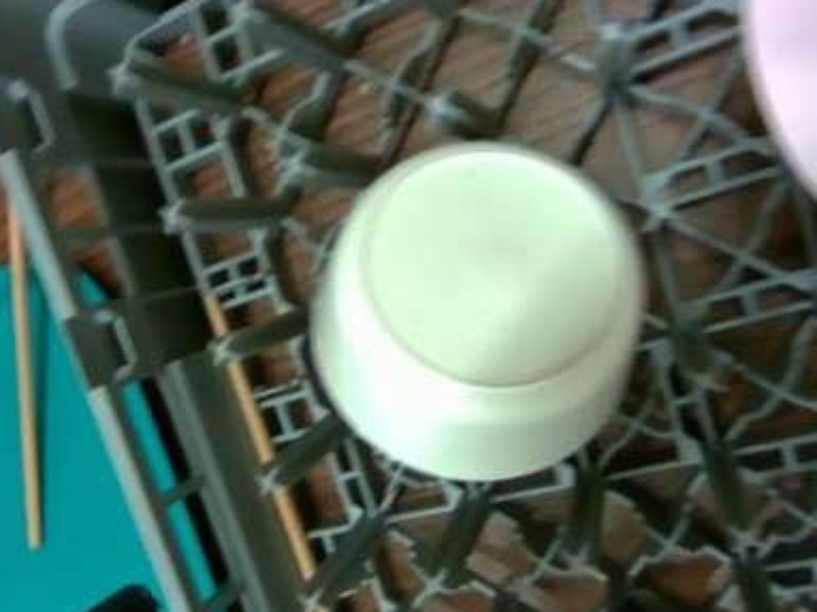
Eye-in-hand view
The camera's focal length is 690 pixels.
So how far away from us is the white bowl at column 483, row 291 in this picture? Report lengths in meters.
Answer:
0.211 meters
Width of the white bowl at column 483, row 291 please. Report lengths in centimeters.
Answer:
9.7 centimeters
